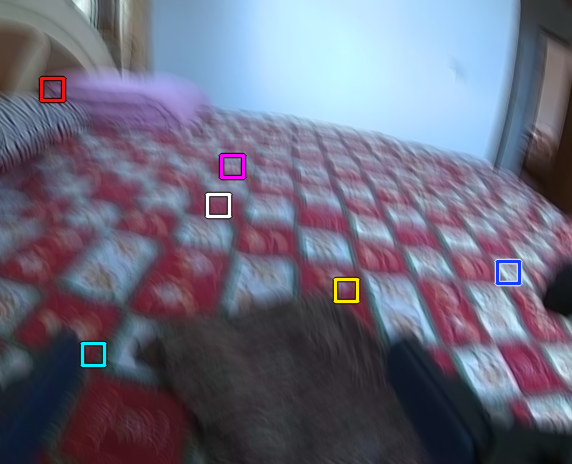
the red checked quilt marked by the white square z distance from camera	65.3 centimetres
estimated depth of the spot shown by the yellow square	49.0 centimetres
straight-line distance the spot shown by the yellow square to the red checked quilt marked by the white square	29.0 centimetres
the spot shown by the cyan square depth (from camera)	29.8 centimetres
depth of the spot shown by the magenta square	86.8 centimetres
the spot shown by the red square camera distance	97.3 centimetres
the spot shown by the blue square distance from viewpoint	60.9 centimetres
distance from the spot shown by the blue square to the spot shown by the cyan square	68.3 centimetres
